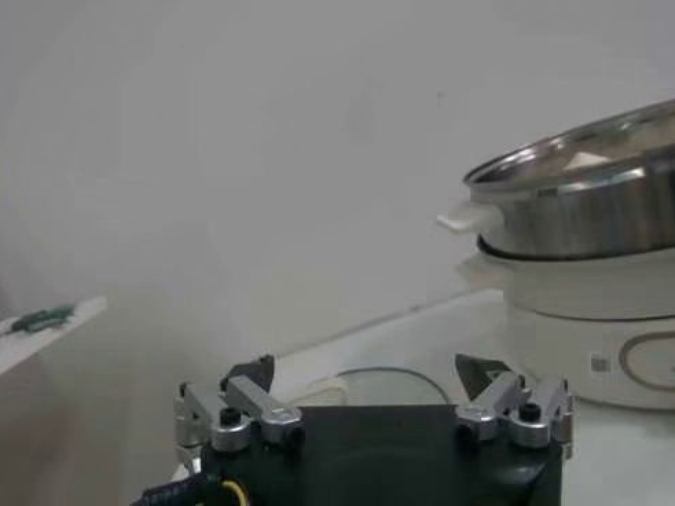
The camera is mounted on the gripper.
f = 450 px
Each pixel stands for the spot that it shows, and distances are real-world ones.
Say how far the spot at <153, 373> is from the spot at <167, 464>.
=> 7.2 inches
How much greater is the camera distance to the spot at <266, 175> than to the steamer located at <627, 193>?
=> 15.8 inches
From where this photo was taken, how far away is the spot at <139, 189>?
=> 28.4 inches
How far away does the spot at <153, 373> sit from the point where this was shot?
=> 31.1 inches
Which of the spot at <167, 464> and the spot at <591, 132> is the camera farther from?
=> the spot at <167, 464>
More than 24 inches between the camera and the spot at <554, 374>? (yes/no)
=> no
